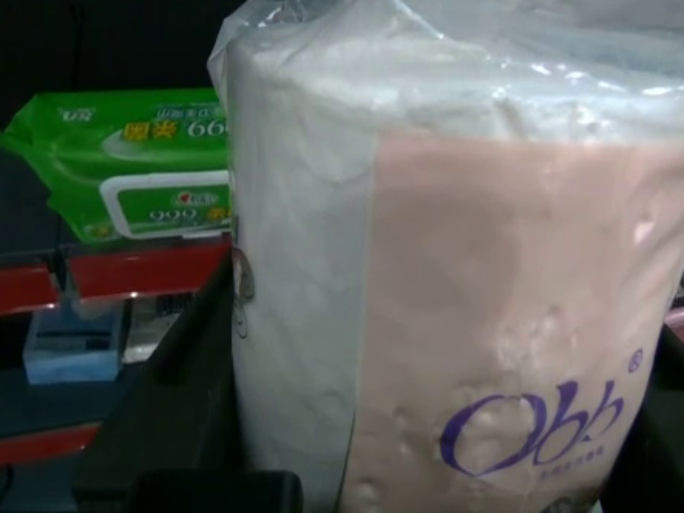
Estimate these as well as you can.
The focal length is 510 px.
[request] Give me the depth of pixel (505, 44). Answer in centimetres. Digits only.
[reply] 6.1
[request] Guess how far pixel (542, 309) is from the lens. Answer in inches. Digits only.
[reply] 2.6
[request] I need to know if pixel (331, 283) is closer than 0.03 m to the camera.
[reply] no
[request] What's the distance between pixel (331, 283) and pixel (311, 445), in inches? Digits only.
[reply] 1.1
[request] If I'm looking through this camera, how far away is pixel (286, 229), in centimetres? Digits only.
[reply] 6.9
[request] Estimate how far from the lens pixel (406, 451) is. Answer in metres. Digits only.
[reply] 0.076
